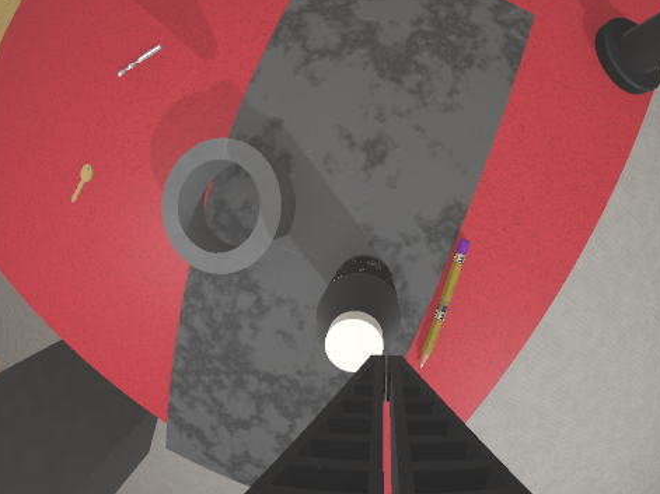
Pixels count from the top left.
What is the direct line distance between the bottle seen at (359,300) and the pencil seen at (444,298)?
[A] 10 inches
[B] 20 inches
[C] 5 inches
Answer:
[C] 5 inches
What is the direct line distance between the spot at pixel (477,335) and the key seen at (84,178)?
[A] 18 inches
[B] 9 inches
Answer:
[A] 18 inches
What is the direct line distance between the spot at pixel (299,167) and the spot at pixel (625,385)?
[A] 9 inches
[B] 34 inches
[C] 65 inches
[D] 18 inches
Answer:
[C] 65 inches
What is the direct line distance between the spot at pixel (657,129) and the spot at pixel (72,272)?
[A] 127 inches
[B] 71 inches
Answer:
[B] 71 inches
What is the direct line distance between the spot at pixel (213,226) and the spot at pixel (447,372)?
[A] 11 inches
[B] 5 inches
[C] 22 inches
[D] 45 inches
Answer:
[A] 11 inches
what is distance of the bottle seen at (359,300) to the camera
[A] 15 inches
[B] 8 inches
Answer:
[B] 8 inches
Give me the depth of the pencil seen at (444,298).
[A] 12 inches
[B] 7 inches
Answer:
[A] 12 inches
